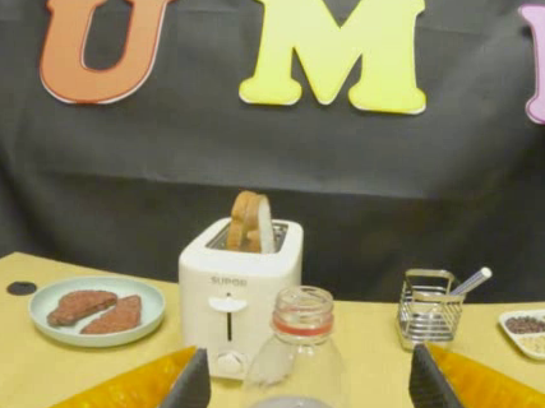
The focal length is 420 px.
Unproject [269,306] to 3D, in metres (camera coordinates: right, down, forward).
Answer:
(-0.004, 0.112, 0.388)

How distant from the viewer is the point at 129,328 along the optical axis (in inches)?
19.16

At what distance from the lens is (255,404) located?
0.19 metres

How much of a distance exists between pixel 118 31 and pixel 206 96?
0.27 metres

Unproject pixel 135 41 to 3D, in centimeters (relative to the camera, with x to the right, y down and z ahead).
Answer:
(-28.0, -36.8, 75.0)

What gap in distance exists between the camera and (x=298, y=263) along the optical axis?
0.43 m

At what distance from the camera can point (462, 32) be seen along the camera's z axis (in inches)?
26.32

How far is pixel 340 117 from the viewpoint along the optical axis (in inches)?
27.96

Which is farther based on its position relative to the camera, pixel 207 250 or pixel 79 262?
pixel 79 262

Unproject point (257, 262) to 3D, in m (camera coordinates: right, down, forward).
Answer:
(-0.015, 0.064, 0.402)

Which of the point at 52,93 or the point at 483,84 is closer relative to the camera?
the point at 483,84

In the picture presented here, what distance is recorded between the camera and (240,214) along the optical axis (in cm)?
45.6

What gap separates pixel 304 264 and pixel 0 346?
523 millimetres

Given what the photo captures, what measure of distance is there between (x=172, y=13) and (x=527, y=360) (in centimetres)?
90.6

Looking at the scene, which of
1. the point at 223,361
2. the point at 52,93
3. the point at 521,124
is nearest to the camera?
the point at 223,361

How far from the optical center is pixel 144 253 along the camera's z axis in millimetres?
780

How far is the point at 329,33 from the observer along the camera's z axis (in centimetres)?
70.1

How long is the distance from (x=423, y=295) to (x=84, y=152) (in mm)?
679

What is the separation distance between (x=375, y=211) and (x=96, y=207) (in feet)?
1.75

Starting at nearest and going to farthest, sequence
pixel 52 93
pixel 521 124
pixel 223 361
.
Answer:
pixel 223 361 → pixel 521 124 → pixel 52 93

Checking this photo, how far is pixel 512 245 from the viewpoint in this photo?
69.9 cm

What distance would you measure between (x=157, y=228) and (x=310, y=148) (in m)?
0.33

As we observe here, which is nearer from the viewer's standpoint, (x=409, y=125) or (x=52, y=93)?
(x=409, y=125)
